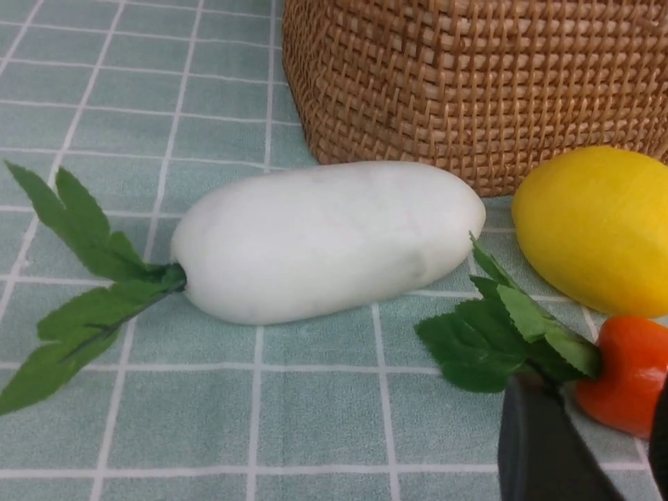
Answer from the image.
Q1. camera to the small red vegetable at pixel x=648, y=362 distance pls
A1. Roughly 8.3 in.

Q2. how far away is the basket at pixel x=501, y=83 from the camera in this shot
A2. 10.7 in from the camera.

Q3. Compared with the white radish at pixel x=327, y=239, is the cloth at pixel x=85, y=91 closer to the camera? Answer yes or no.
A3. No.

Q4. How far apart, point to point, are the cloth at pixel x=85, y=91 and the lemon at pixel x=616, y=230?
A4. Around 10.8 in, point to point.

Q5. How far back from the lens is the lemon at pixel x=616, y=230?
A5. It's 9.5 in away.

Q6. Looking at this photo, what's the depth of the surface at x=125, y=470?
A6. It's about 7.9 in away.

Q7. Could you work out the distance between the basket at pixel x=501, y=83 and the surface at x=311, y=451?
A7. 6.8 in

